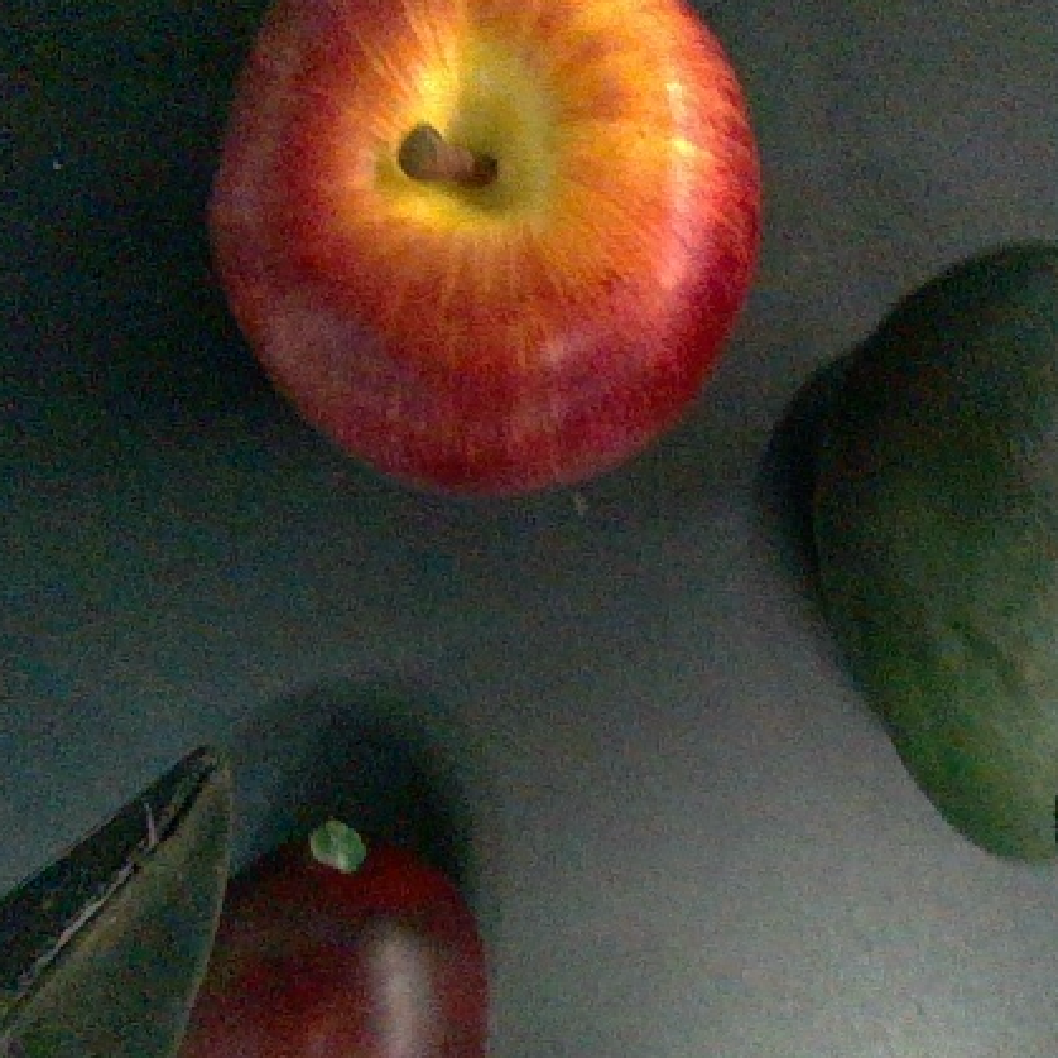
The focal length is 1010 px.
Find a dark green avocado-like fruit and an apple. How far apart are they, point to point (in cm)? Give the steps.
Dark green avocado-like fruit: at (1011, 508), depth: about 13.9 cm
Apple: at (486, 205), depth: about 12.2 cm
Gap across the image: about 8.0 cm
Depth gap = 13.9 - 12.2 = 1.7 cm
Straight-line distance = sqrt(gap across the image^2 + depth gap^2) = sqrt(8.0^2 + 1.7^2) = 8.2 cm
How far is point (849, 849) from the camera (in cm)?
19.0
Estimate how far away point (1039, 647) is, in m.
0.140
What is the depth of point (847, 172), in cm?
18.3
